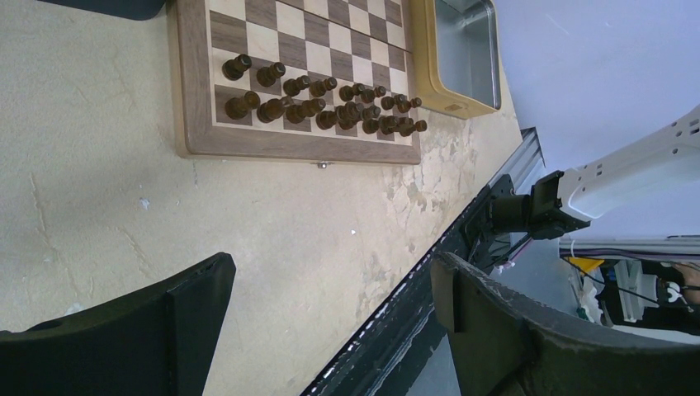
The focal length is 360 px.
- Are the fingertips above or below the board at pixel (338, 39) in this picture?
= below
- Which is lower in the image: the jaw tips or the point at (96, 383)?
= the point at (96, 383)
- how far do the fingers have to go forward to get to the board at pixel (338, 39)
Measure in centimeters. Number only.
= 29.4
